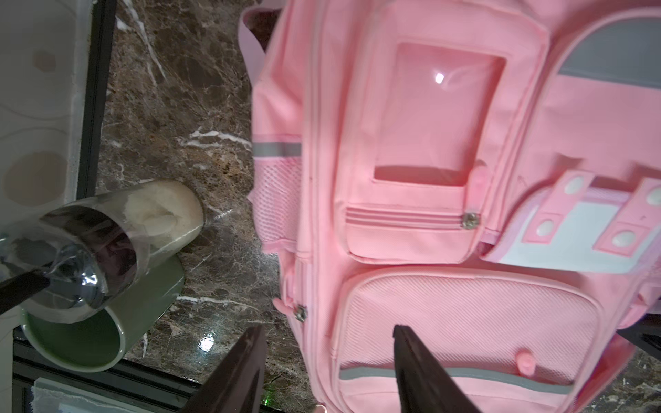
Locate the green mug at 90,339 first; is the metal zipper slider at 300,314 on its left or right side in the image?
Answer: Right
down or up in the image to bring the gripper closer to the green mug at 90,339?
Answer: Down
